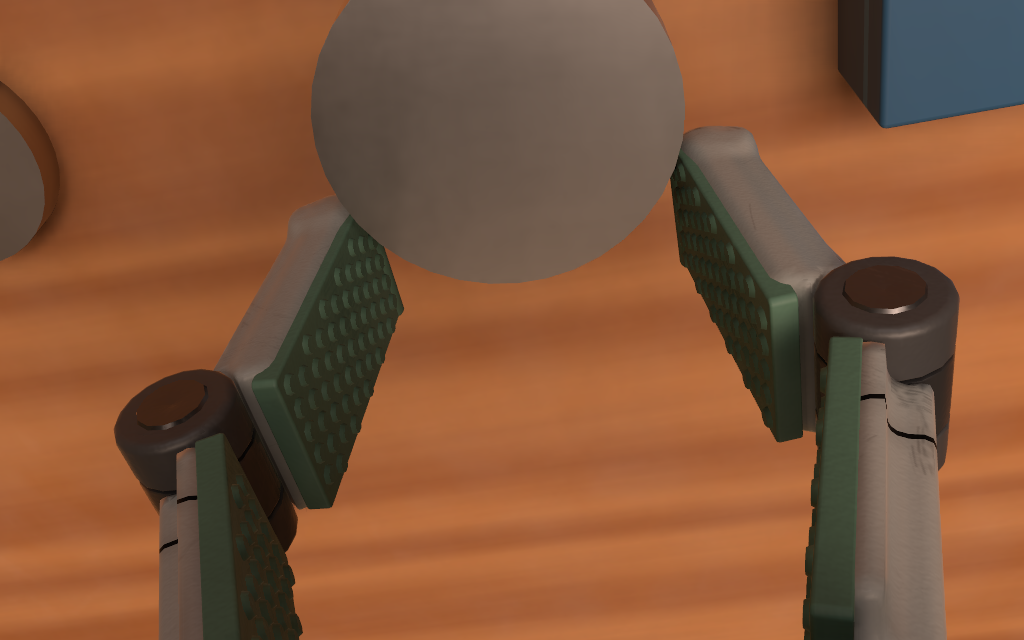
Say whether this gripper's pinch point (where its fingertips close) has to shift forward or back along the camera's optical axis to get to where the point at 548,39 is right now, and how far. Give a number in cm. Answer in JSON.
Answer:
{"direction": "back", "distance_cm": 2.2}

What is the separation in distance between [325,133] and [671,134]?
0.052 metres

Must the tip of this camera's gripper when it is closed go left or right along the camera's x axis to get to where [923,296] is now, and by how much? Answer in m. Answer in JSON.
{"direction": "right", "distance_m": 0.044}

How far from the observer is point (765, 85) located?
0.305 meters

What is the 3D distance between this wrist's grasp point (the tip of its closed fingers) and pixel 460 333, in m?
0.205

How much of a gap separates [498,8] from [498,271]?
0.044m

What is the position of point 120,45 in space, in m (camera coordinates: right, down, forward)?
(-0.122, -0.085, 0.297)

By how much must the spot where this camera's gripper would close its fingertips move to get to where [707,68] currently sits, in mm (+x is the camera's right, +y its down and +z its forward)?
(59, -69, 144)

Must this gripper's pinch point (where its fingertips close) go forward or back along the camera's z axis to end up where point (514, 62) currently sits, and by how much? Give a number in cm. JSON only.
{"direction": "back", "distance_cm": 2.0}

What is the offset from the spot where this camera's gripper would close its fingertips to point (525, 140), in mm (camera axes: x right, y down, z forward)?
(-1, -17, -13)

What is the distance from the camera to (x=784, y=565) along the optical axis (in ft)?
1.436

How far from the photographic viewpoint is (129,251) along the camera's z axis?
0.341 meters

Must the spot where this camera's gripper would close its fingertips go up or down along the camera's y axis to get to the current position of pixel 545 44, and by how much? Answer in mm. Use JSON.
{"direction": "up", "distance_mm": 29}

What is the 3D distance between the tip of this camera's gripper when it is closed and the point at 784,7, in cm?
17.6

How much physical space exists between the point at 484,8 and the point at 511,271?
0.044 m

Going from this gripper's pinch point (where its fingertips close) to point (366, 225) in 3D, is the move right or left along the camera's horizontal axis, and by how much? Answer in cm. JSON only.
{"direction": "left", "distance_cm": 2.6}

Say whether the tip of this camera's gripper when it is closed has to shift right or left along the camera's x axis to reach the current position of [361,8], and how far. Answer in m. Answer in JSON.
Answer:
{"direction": "left", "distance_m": 0.024}

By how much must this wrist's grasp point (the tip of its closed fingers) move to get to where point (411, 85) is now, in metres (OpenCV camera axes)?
(-0.017, -0.024, -0.018)

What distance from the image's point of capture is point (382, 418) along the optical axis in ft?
1.267

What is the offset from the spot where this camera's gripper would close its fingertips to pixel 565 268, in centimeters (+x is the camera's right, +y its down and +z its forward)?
(0.6, 0.2, 0.1)
